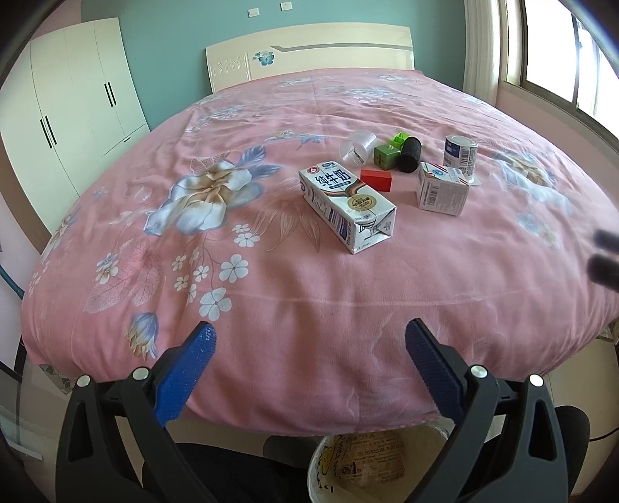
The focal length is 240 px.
### Compare the depth of pixel (x=447, y=74) and pixel (x=322, y=220). Which is farther? Reply in plain English.
Pixel (x=447, y=74).

### Give me the range from the camera to pixel (x=115, y=280). Reply in plain English.
Roughly 23.3 cm from the viewpoint.

### When you look at this picture and think about how far things are from the camera, which would you say is nearer, pixel (x=293, y=121) or pixel (x=154, y=146)? Reply in plain English.
Pixel (x=293, y=121) is closer.

### Nearer to camera: pixel (x=110, y=217), or pixel (x=302, y=271)? Reply in plain English.
Closer: pixel (x=302, y=271)

